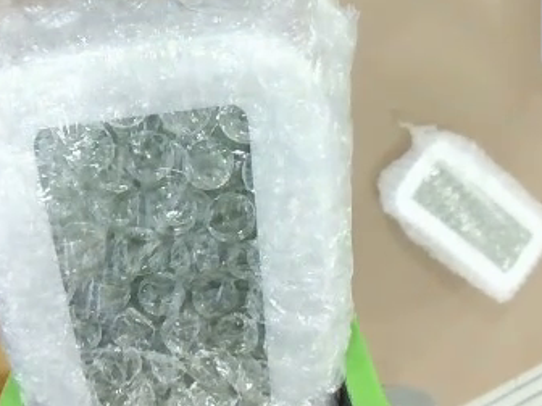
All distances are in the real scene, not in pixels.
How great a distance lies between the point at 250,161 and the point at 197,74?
0.017 m

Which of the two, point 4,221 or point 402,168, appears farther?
point 402,168

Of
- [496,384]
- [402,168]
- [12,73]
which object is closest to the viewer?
[12,73]

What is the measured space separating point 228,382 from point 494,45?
46.4cm

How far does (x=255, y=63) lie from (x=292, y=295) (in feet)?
0.142

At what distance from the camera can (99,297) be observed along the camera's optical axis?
4.12 inches

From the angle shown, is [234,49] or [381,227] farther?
[381,227]

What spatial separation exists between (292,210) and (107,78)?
0.039m

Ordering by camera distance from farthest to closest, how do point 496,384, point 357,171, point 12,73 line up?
point 496,384 → point 357,171 → point 12,73

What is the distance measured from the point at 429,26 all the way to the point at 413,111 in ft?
0.247

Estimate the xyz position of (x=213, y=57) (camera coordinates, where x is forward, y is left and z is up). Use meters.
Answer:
(0.093, 0.009, 0.024)

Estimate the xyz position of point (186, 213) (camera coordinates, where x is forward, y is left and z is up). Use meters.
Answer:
(0.101, 0.015, -0.002)

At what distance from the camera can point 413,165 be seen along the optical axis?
45.6 cm

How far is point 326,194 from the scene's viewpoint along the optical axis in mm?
104

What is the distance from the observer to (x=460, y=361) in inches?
22.33

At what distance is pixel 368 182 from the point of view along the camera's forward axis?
50.8 cm

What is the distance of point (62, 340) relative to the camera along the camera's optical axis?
0.106m

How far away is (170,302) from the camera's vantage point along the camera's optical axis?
0.107 meters

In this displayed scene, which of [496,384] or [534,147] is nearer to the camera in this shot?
[534,147]

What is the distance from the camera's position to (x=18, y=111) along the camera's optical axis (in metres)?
0.093

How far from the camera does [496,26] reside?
19.07 inches

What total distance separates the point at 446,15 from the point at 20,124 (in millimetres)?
456

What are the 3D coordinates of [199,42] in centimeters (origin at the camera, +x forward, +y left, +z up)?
(9.3, 1.1, 2.6)
